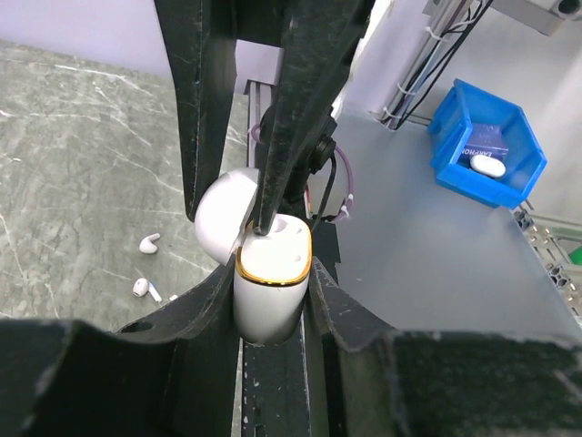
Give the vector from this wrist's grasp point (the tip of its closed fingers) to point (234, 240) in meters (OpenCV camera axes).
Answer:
(-0.012, -0.011, -0.035)

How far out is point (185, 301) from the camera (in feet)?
0.307

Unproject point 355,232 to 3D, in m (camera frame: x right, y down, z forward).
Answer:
(0.092, 0.017, 0.505)

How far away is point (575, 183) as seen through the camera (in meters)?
0.940

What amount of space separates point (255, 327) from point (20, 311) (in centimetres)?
31.7

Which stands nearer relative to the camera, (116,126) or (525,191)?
(116,126)

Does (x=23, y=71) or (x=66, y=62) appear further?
(x=66, y=62)

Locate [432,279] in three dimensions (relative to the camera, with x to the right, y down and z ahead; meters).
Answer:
(0.197, 0.081, 0.491)

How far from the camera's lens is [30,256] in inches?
13.91

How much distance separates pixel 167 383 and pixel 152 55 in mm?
694

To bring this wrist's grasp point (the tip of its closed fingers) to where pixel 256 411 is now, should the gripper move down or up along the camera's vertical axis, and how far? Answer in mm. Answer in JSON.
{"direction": "down", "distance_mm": 155}

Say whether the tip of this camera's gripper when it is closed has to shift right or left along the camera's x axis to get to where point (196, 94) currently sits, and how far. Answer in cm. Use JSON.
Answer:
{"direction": "left", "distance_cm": 2.0}

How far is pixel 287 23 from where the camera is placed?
89 millimetres

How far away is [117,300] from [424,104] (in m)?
0.691

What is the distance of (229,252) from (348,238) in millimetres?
393

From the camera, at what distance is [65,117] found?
1.606 feet

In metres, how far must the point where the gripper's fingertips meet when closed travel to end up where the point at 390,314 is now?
0.326

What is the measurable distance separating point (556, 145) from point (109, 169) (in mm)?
960

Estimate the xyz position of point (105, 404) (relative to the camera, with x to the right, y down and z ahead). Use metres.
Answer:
(-0.021, 0.021, 0.040)

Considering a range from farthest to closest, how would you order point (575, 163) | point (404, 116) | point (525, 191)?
1. point (575, 163)
2. point (404, 116)
3. point (525, 191)

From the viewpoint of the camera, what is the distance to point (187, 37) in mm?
93

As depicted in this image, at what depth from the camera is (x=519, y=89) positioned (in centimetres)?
73.7

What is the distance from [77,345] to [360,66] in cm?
73.3

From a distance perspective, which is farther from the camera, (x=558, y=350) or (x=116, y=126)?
(x=116, y=126)

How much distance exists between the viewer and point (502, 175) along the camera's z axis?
663mm

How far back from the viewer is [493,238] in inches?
23.33

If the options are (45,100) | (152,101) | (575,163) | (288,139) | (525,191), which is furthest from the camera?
(575,163)
